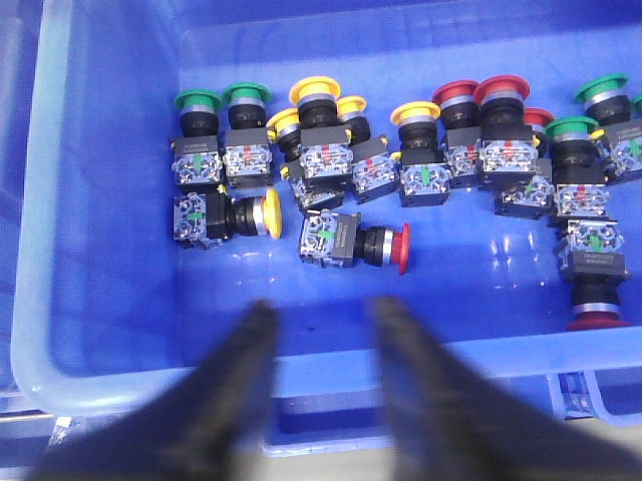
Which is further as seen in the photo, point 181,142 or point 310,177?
point 181,142

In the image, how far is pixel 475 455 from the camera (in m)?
0.07

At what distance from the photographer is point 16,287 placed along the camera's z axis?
0.21 metres

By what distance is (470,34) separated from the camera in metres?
0.43

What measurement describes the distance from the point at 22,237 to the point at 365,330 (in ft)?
0.74

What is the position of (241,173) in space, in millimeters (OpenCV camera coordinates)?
(-59, -33, 362)

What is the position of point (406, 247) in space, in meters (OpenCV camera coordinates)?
(0.059, 0.020, 0.339)

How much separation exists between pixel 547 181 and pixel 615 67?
0.14m

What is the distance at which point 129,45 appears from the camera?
32.2 cm

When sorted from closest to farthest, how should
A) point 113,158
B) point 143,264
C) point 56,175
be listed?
1. point 56,175
2. point 113,158
3. point 143,264

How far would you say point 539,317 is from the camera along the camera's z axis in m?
0.35

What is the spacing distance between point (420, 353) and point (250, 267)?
28.5 cm

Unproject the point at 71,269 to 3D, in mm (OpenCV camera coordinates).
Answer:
(-115, 23, 228)

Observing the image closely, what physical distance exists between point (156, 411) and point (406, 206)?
0.32 m

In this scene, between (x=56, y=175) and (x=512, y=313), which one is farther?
(x=512, y=313)

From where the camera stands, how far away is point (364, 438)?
316 mm

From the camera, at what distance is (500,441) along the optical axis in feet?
0.22

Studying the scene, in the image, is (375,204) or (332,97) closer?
(332,97)

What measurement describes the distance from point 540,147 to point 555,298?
0.11 m

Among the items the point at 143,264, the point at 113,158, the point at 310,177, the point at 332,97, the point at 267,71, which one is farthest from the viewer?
the point at 267,71

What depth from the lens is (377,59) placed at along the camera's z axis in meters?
0.42

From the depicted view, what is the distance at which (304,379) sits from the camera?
19.4cm

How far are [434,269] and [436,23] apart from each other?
0.22 m
